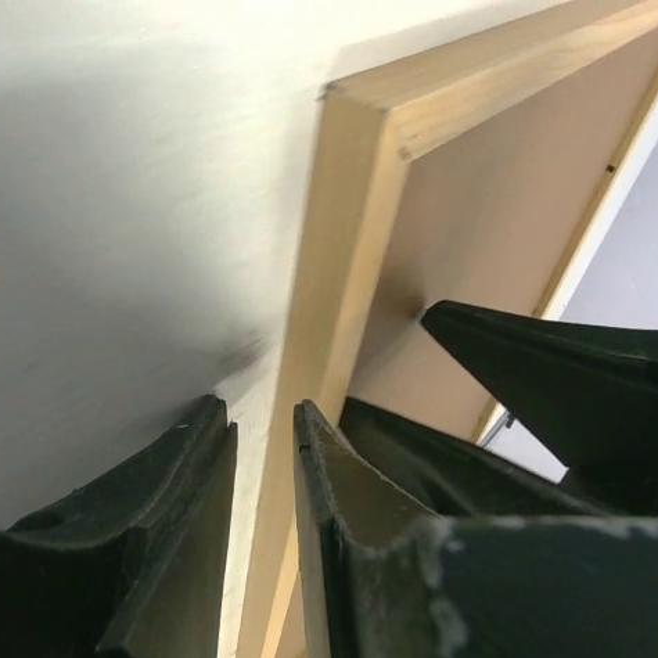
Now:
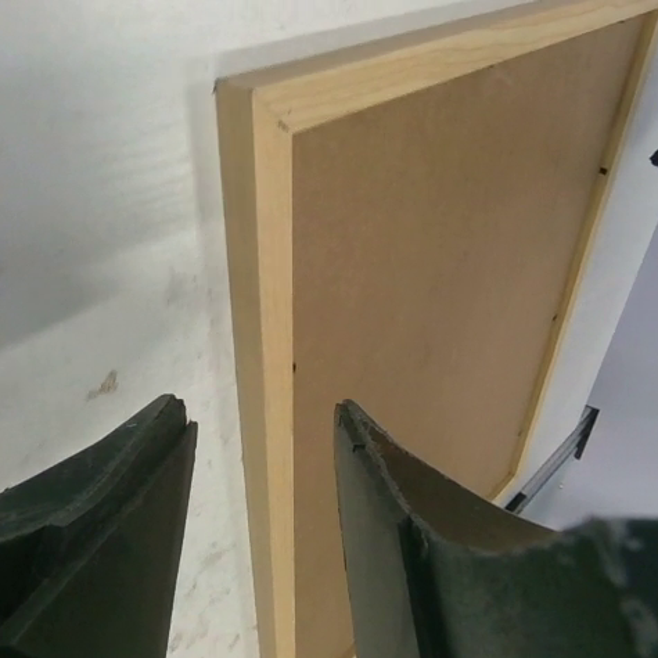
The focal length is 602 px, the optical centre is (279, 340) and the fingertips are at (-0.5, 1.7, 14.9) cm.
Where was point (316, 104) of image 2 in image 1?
[438, 125]
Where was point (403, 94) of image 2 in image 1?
[507, 108]
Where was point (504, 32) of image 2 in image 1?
[606, 28]
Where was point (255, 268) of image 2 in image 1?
[339, 294]
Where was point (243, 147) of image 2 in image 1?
[354, 179]
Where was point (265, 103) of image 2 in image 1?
[396, 126]
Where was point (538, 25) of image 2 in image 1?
[630, 19]
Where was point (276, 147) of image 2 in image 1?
[392, 176]
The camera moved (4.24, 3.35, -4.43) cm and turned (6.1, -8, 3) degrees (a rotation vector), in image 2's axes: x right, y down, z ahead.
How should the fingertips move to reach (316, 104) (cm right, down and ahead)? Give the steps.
In image 1: (438, 125)
Lens distortion: small
With the camera's turn undone = (438, 125) rotated by (-6.1, 8, -3) degrees = (515, 177)
Disparity in x = 515 - 316 = 199 px
Pixels from centre = 515 - 279 = 236 px
Depth = (focal length * move right - pixels from centre * move ahead) / disparity = (602 * 4.24 - 236 * (-4.43)) / 199 = (2552.48 - (-1045.48)) / 199 = 3597.96 / 199 = 18.1 cm
Right of the camera = (x - centre x) * depth / focal length = (316 - 279) * 18.1 / 602 = 1.1 cm
Down from the camera = (y - centre y) * depth / focal length = (104 - 340) * 18.1 / 602 = -7.1 cm
From the fingertips = (right, down, depth) - fingertips = (1.1, -7.1, 18.1) - (-0.5, 1.7, 14.9) = (1.6, -8.8, 3.2) cm
Is that point where the fingertips would close? no
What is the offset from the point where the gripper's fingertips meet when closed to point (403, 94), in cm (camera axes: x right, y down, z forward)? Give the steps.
In image 1: (507, 108)
Lens distortion: small
With the camera's turn undone = (507, 108) rotated by (-6.1, 8, -3) degrees = (587, 153)
Disparity in x = 587 - 403 = 184 px
Pixels from centre = 587 - 279 = 308 px
Depth = (focal length * move right - pixels from centre * move ahead) / disparity = (602 * 4.24 - 308 * (-4.43)) / 184 = (2552.48 - (-1364.44)) / 184 = 3916.92 / 184 = 21.3 cm
Right of the camera = (x - centre x) * depth / focal length = (403 - 279) * 21.3 / 602 = 4.4 cm
Down from the camera = (y - centre y) * depth / focal length = (94 - 340) * 21.3 / 602 = -8.7 cm
From the fingertips = (right, down, depth) - fingertips = (4.4, -8.7, 21.3) - (-0.5, 1.7, 14.9) = (4.9, -10.4, 6.4) cm
Is that point where the fingertips would close? no
